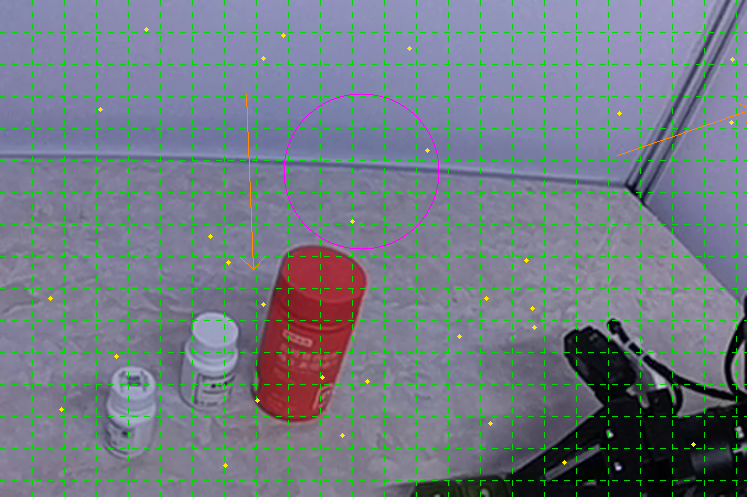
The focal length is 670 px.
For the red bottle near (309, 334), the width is 5.1 cm.
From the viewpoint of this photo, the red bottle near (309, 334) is 37.9 cm away.
